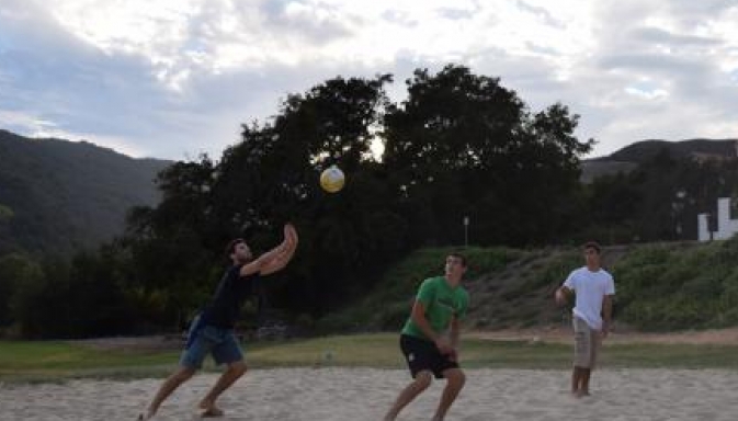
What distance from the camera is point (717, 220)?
39.9 m

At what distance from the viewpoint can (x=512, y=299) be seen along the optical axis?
34381 millimetres

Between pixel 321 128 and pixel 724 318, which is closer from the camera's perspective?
pixel 724 318

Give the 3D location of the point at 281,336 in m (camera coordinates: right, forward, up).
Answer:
(-3.41, 37.21, -4.90)

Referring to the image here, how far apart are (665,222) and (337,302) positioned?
4036 cm

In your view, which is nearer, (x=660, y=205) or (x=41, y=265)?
(x=41, y=265)

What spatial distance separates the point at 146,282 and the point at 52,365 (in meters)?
22.5

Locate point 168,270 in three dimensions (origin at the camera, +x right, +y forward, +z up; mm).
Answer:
(-9067, 43387, -2700)

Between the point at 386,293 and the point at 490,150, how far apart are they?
14.9 m

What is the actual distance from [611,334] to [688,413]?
1760cm

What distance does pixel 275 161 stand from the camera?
44.4 m

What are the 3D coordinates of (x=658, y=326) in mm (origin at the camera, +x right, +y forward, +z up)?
(8587, 27598, -3437)

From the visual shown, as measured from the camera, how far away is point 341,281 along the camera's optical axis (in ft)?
149

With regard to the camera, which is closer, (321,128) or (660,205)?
(321,128)

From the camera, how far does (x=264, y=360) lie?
786 inches

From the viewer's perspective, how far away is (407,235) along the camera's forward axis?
46.1 m

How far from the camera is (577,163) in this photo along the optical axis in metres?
55.6

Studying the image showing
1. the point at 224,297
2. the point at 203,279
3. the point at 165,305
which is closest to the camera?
the point at 224,297

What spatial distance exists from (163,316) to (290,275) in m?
14.1

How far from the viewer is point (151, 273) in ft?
144

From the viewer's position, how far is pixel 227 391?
41.8ft

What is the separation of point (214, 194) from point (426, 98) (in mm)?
14670

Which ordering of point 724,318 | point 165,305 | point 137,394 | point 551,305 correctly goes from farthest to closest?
point 165,305
point 551,305
point 724,318
point 137,394
